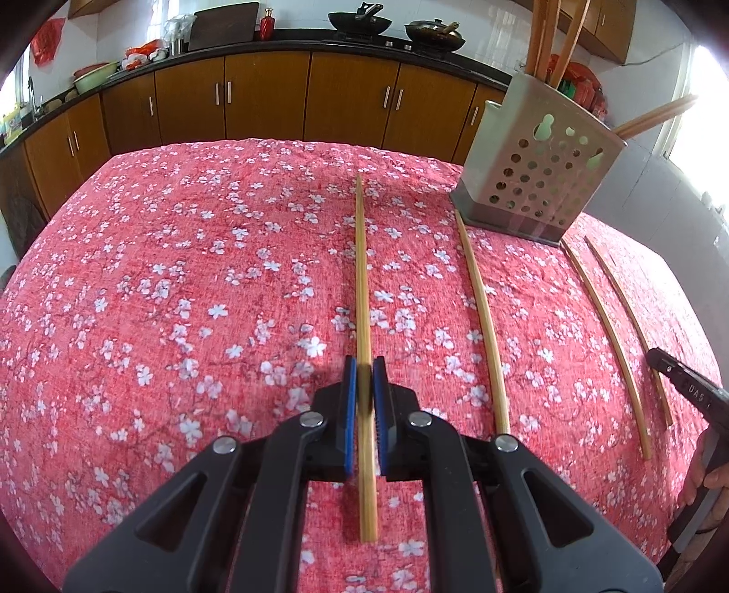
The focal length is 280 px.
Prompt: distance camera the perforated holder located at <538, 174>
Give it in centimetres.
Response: ~18.5 cm

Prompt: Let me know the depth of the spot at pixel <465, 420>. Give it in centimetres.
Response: ~12.3 cm

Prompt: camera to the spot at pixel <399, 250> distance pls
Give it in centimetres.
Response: ~19.3 cm

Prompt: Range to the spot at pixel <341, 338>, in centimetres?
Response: ~14.1 cm

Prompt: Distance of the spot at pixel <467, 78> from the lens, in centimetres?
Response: ~92.6 cm

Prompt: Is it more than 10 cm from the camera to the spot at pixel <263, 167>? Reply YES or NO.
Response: YES

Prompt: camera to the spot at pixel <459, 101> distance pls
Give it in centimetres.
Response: ~102.7 cm

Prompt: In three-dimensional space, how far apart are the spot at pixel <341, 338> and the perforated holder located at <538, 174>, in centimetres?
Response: ~20.6 cm

